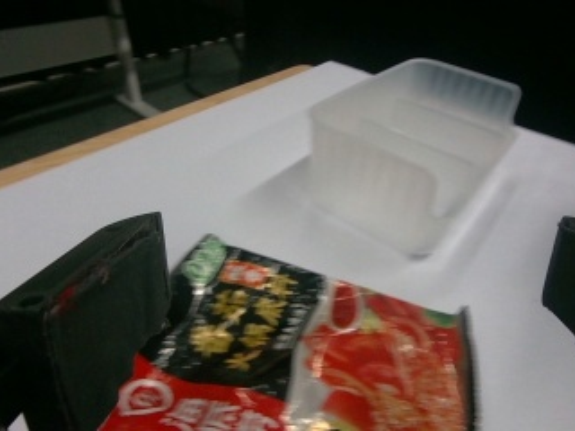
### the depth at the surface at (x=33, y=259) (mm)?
I'd estimate 313 millimeters.

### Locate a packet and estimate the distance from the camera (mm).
(x=299, y=351), 223 millimeters

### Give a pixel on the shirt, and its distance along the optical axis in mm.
I don't see the shirt anywhere in the frame.

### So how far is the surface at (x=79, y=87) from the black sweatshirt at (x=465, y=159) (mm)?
I can't see the black sweatshirt here.

